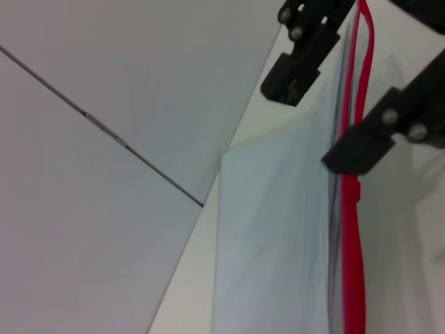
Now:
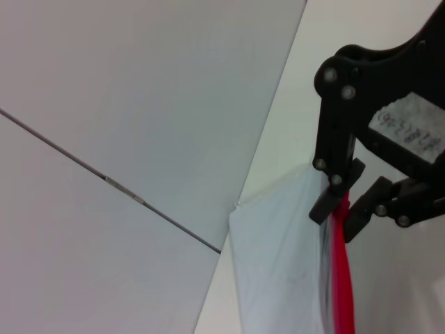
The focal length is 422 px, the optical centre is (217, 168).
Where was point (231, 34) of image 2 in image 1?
out of view
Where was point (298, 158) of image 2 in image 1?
[290, 115]
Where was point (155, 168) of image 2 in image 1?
[140, 111]
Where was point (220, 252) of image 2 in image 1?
[202, 205]
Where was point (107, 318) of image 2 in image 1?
[80, 260]
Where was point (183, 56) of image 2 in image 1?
out of view
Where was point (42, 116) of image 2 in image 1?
[19, 38]
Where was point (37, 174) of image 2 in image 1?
[11, 100]
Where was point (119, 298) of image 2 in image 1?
[95, 241]
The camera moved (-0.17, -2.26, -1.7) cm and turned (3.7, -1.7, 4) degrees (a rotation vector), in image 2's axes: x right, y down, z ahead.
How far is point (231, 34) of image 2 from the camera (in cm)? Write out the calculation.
Same point in image 1: out of view, so can't triangulate
Depth ≈ 49.1 cm
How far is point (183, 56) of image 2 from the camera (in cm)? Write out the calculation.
Same point in image 1: out of view, so can't triangulate
Depth ≈ 43.4 cm
